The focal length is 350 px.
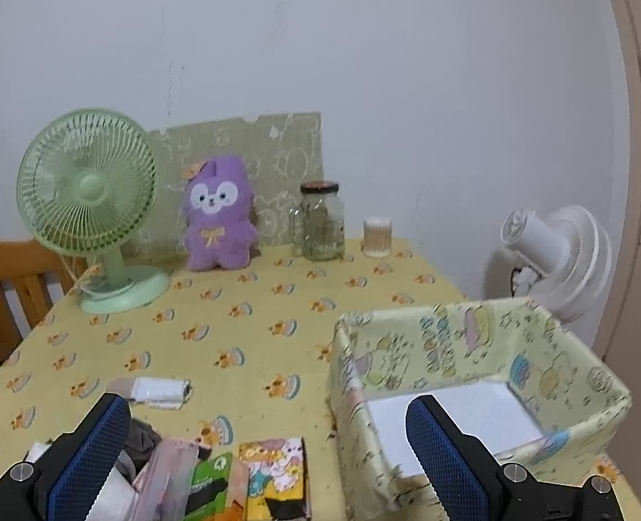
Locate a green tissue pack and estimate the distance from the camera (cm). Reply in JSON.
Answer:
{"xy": [214, 505], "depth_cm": 16.5}

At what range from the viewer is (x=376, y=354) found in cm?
27.7

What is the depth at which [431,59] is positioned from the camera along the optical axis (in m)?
0.665

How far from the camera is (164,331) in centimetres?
43.5

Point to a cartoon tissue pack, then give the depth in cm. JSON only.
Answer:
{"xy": [276, 479], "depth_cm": 20.7}

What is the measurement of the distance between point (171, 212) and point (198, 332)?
357 mm

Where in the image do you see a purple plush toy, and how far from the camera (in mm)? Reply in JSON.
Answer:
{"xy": [216, 215], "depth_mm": 608}

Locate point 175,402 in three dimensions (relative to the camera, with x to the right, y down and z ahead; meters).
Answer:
(-0.141, 0.139, 0.303)

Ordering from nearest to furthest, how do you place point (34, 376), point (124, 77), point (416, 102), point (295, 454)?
point (295, 454), point (34, 376), point (124, 77), point (416, 102)

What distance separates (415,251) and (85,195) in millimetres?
589

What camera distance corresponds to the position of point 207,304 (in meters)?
0.507

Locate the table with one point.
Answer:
[327,320]

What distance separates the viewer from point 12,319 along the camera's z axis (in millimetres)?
668

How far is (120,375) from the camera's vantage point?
1.119 feet

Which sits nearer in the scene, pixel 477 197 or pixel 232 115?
pixel 232 115

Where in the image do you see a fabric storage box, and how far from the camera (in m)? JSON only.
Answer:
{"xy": [487, 348], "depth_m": 0.290}

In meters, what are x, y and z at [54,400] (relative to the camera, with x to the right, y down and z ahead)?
(-0.297, 0.153, 0.288)

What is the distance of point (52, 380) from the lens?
321mm

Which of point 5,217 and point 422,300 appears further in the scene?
point 5,217

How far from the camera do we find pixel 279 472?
21.3 centimetres

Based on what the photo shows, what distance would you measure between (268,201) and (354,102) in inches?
10.92

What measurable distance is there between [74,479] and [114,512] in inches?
6.62
